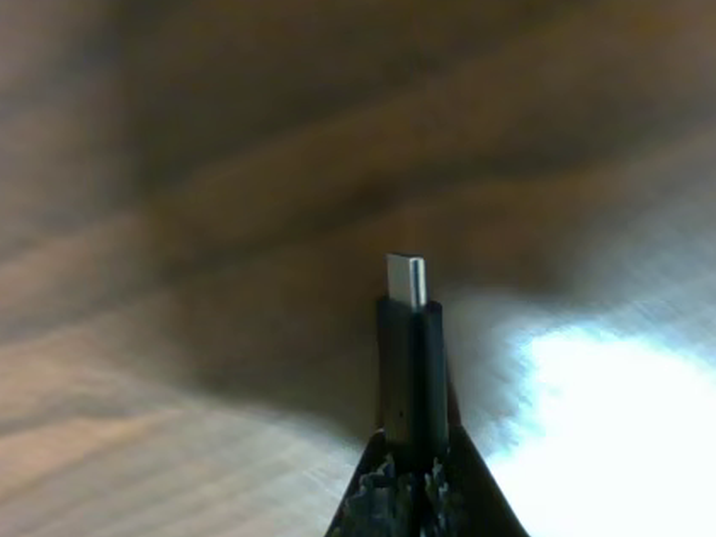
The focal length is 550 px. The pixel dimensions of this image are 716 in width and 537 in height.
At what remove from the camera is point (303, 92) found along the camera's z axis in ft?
0.25

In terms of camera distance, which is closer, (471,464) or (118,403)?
(471,464)

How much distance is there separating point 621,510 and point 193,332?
0.08 meters

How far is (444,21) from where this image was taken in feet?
0.23

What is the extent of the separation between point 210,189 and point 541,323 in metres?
0.05

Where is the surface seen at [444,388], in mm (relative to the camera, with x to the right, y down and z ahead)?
(13, 18, 82)

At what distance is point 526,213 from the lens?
7.7 cm

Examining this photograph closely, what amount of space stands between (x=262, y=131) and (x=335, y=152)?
11mm

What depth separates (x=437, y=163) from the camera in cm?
7.7

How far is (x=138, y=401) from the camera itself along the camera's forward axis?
0.10 metres

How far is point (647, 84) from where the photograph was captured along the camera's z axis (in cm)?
6.8

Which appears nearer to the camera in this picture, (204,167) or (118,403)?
(204,167)

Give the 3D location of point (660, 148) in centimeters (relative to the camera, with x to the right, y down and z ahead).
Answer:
(4.1, -1.6, 7.1)

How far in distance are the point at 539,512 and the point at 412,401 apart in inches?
1.55

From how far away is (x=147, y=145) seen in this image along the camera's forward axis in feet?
0.27

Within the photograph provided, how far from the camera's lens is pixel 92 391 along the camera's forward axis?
4.04 inches

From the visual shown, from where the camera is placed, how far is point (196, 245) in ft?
0.29

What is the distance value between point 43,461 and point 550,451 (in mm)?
96

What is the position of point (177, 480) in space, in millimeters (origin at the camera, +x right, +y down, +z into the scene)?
(-34, 41, 108)

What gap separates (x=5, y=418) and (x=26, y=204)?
0.04 meters
